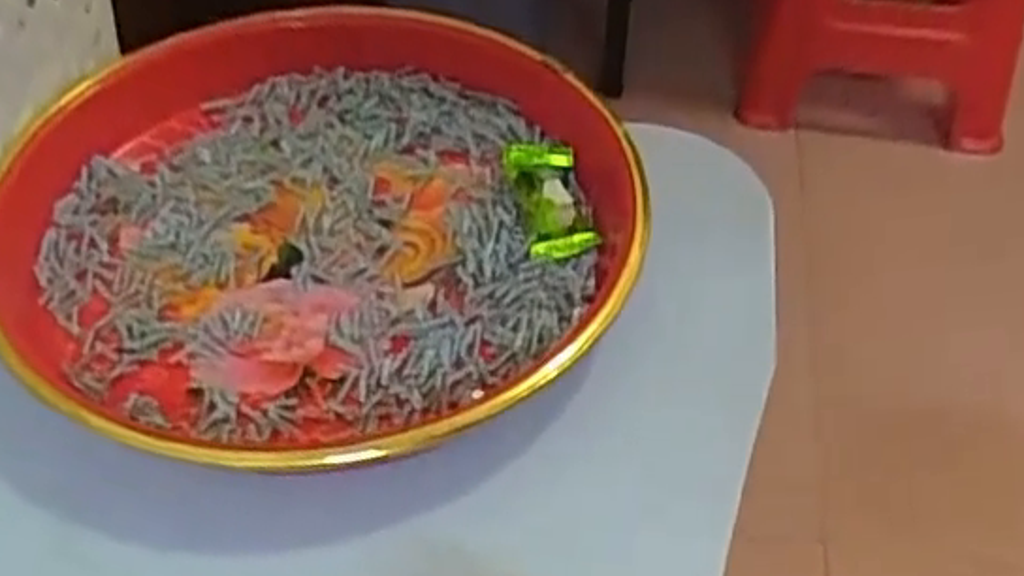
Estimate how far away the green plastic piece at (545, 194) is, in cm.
40.7
